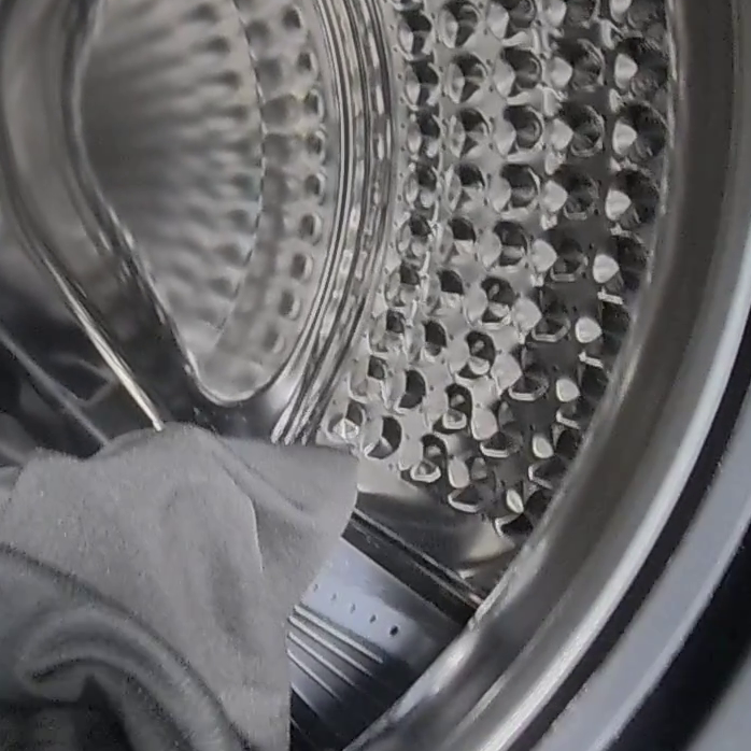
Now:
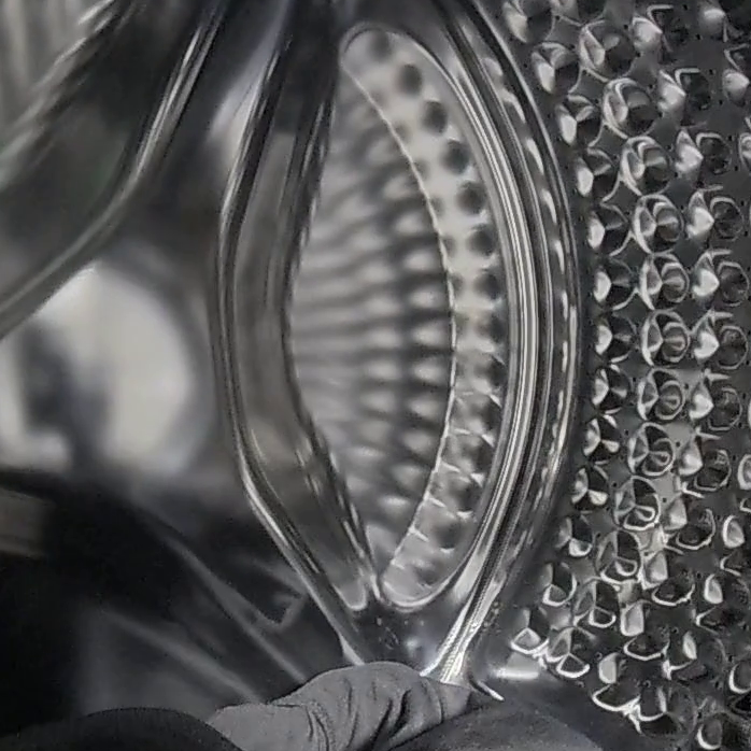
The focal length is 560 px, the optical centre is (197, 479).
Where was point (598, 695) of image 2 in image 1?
[406, 471]
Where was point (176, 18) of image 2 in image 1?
out of view
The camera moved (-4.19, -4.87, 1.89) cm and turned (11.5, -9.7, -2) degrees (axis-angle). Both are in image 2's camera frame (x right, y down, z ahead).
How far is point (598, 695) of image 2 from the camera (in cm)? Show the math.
In image 1: (406, 471)
Lens distortion: too large to triangulate
Estimated depth ~ 21.7 cm
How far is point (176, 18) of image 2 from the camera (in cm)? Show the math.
In image 1: out of view, so can't triangulate
Estimated depth ~ 16.0 cm
